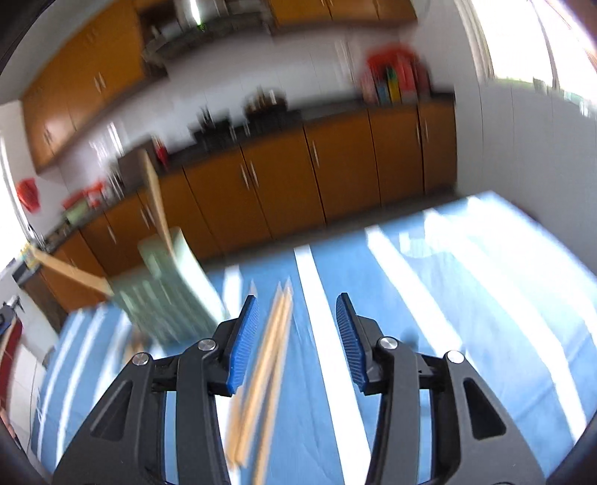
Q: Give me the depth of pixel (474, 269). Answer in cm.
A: about 27.4 cm
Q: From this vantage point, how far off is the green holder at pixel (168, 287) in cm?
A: about 23.2 cm
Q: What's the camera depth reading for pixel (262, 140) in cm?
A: about 120.3 cm
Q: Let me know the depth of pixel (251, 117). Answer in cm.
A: about 134.4 cm
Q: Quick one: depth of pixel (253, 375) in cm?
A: about 23.7 cm
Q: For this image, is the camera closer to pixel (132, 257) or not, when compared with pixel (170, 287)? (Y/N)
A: N
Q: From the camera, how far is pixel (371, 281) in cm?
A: about 32.1 cm
